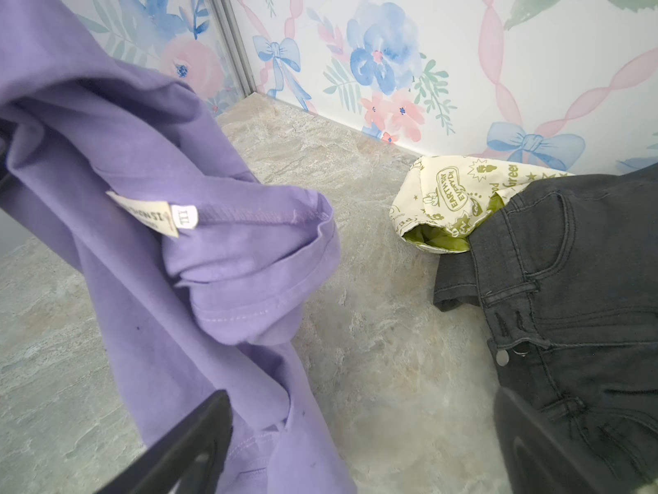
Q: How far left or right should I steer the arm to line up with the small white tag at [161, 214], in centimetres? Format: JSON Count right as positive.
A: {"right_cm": -9}
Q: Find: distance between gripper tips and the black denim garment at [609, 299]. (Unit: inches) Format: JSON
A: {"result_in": 12}
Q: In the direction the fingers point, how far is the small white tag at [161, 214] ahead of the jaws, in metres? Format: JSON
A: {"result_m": 0.05}
